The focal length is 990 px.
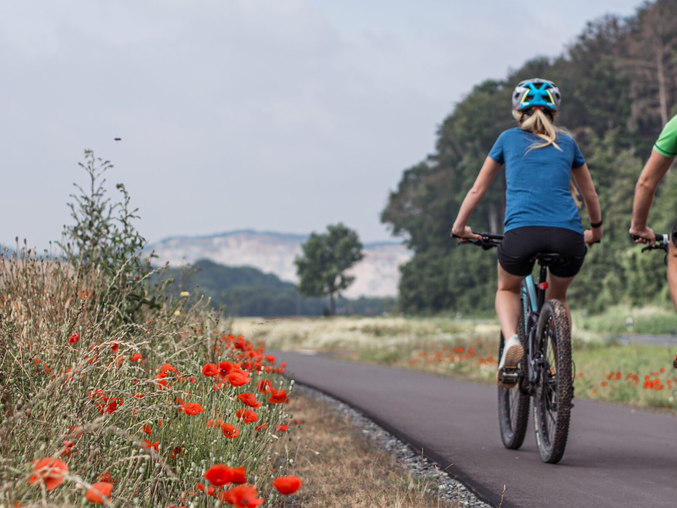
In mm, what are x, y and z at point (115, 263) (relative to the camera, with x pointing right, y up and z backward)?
(-1686, -68, -7575)

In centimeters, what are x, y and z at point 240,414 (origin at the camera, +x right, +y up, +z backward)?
(-43, -70, -437)

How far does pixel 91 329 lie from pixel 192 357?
0.61 metres

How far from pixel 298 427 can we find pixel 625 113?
244ft

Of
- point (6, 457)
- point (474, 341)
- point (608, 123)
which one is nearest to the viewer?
point (6, 457)

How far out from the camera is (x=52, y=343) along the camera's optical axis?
179 inches

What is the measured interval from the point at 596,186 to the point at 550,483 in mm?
75879

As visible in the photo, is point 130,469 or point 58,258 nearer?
point 130,469

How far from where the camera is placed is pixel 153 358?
584 cm

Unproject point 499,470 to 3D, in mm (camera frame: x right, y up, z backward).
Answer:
(907, -1218, -5608)

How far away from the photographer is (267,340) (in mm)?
34189

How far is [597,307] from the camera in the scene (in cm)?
6708

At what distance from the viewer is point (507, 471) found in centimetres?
560

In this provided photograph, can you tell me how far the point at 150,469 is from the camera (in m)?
4.35

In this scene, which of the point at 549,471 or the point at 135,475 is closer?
the point at 135,475

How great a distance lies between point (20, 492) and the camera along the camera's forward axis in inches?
109

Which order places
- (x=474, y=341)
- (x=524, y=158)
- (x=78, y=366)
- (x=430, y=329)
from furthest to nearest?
(x=430, y=329)
(x=474, y=341)
(x=524, y=158)
(x=78, y=366)

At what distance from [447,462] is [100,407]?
101 inches

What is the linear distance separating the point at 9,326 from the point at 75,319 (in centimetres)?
70

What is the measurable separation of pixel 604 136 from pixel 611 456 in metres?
74.5

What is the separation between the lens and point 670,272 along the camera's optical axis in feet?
19.1

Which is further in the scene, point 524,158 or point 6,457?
point 524,158

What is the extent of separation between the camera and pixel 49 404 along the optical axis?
3822mm
